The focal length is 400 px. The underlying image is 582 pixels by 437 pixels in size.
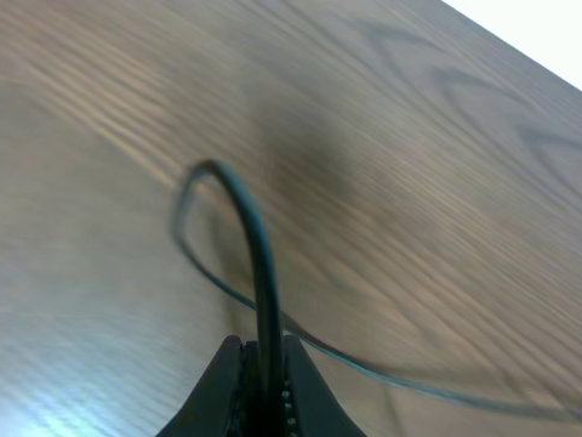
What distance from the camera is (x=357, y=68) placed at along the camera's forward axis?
386 mm

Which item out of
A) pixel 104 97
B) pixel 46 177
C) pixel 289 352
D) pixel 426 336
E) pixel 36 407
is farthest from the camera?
pixel 426 336

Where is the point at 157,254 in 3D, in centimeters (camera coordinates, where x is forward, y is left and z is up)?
(28.3, 9.9, -2.6)

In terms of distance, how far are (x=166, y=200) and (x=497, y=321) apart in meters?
0.295

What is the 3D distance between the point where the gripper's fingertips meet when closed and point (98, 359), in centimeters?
20.8

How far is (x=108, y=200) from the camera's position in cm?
28.3

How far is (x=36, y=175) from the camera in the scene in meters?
0.274

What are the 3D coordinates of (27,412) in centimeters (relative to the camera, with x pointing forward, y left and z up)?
(23.3, 16.6, -12.2)

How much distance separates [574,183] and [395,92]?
0.210 metres

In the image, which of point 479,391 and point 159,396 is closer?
point 159,396

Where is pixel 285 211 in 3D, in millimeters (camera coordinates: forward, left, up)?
(322, 5, 6)

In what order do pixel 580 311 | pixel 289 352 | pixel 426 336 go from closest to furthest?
pixel 289 352 → pixel 426 336 → pixel 580 311

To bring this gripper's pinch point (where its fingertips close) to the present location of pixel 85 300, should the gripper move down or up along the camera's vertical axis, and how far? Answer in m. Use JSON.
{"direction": "down", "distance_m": 0.022}

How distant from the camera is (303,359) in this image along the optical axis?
3.10 inches

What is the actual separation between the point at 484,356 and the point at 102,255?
31.4 cm

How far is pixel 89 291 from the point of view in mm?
263

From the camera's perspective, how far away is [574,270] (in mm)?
390

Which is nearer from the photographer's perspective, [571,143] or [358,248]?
[358,248]

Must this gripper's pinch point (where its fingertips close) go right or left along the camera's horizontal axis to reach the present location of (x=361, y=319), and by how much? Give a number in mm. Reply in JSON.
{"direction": "right", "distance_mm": 63}

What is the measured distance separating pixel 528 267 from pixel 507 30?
10.31 inches

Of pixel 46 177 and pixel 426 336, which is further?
pixel 426 336

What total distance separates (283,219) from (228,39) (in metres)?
0.174

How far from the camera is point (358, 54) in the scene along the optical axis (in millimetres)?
392

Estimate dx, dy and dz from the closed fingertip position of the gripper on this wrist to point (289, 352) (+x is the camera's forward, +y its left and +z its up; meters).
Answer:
(-0.012, -0.007, 0.006)

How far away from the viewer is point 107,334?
0.849 ft

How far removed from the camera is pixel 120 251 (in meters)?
0.276

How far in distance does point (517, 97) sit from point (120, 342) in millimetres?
452
